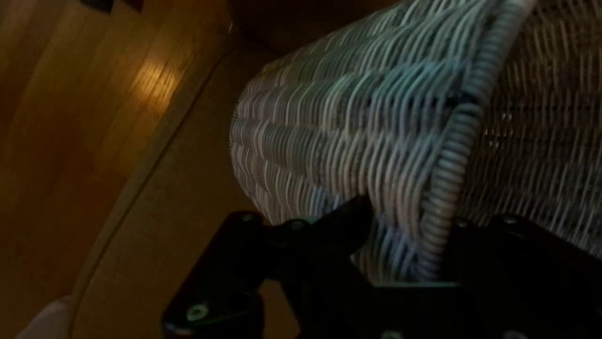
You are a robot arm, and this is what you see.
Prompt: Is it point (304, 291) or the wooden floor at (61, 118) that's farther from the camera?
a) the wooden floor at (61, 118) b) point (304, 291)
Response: a

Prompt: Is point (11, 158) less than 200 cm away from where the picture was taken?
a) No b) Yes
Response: b

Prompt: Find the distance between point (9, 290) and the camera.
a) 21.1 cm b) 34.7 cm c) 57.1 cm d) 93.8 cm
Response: d

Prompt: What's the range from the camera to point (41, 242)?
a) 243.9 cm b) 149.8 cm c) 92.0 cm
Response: c

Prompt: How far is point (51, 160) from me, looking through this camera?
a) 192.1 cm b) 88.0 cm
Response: b

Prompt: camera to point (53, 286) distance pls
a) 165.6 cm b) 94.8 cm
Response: b

